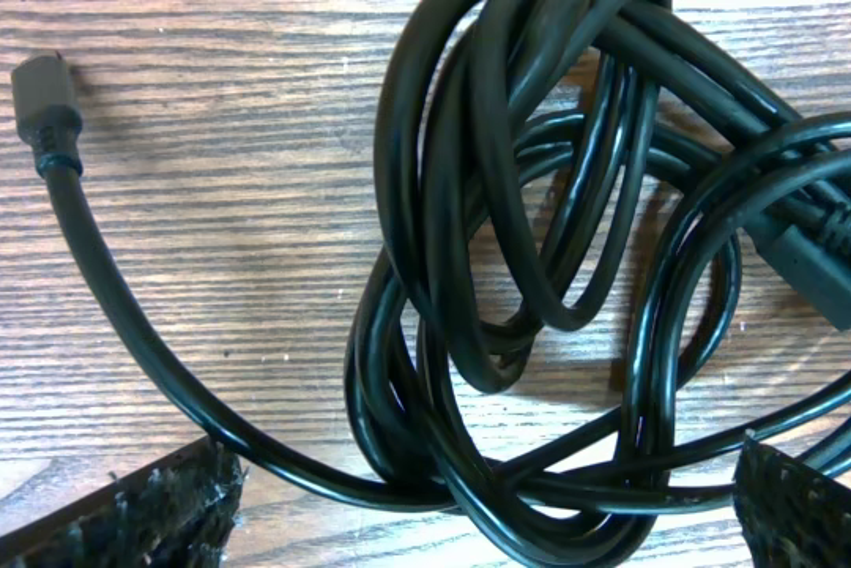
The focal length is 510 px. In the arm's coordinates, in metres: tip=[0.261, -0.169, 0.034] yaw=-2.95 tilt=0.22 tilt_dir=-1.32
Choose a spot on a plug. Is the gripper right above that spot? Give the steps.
Plug: pixel (48, 115)
Spot straight below the gripper: (491, 466)
Error right in the picture ≈ -0.091 m
Error up in the picture ≈ 0.062 m
Picture right, in the arm's axes = (cos(yaw), sin(yaw)) = (cos(-2.95), sin(-2.95)) = (-0.982, -0.190)
Picture up, in the arm's axes = (-sin(yaw), cos(yaw)) = (0.190, -0.982)
Move = error right × picture right + error up × picture up = -0.091 × (-0.982, -0.190) + 0.062 × (0.190, -0.982) = (0.101, -0.044) m
New position = tip + move = (0.261, -0.169) + (0.101, -0.044) = (0.362, -0.213) m
Distance to move = √(0.101² + (-0.044)²) = 0.110 m
Lined up (within 0.02 m)? 0.110 ≥ 0.02, so no
